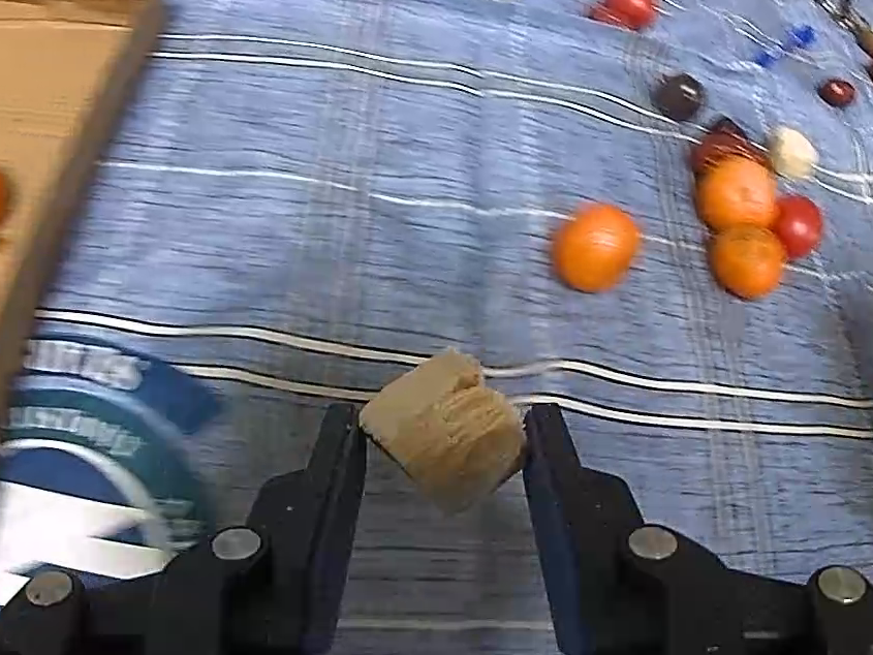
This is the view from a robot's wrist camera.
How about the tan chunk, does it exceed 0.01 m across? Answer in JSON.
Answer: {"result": true}
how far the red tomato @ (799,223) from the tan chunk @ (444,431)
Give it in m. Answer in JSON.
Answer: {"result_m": 0.228}
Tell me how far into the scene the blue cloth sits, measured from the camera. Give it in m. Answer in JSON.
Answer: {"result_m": 0.262}
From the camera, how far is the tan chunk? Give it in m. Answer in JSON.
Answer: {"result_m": 0.105}
